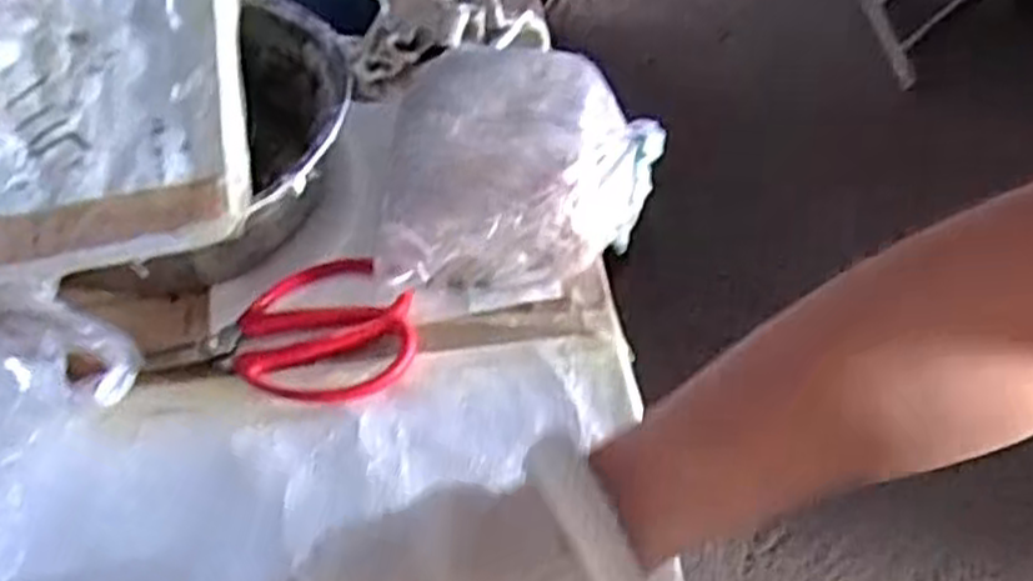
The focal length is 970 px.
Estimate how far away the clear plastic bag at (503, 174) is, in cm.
53.9
